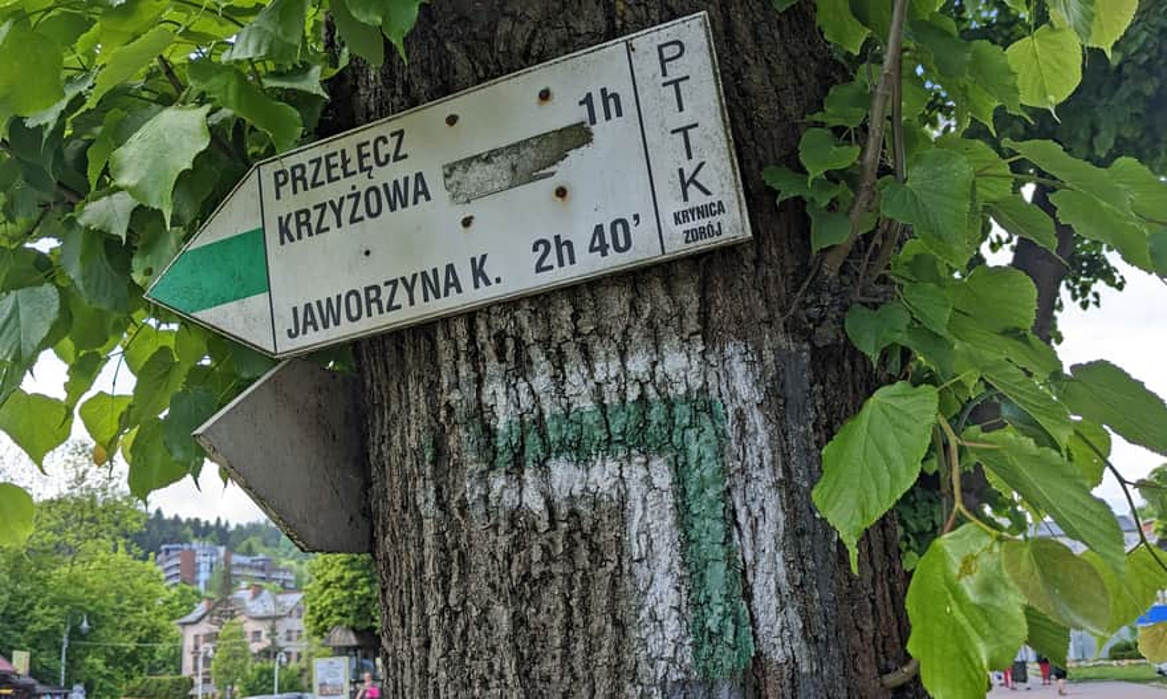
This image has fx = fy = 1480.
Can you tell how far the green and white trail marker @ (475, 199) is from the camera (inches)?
~49.2 inches

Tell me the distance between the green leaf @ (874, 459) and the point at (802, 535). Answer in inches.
~6.0 inches

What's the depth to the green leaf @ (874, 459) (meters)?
~1.036 meters

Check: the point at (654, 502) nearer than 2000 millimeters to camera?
yes

